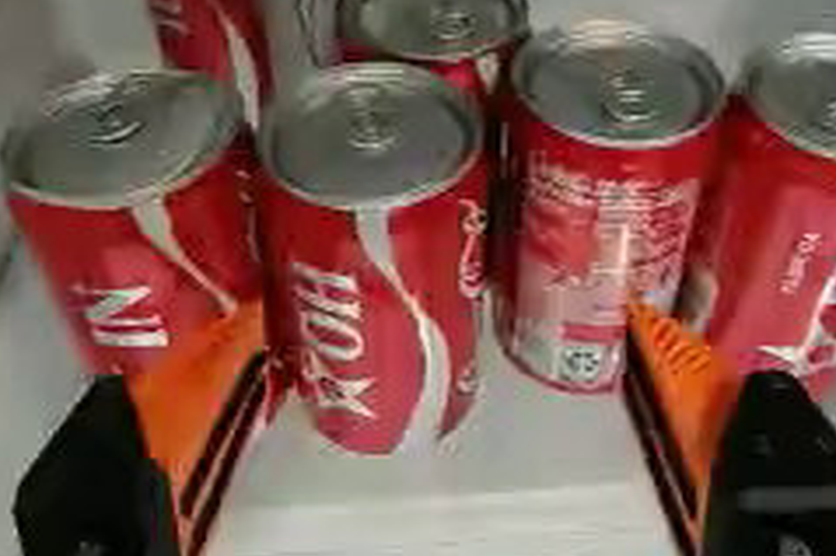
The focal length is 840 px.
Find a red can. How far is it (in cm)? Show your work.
Position in the image: (134, 166)
Edge pixels: (41, 259), (249, 157)
Apparent span = sqrt((249 - 41)^2 + (259 - 157)^2) = 232 px
Physical span ≈ 5.2 cm
Depth = focal length * physical span / apparent span = 840 * 5.2 / 232 = 18.8 cm
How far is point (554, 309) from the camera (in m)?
0.237
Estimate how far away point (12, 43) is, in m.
0.310
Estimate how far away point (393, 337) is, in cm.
20.7
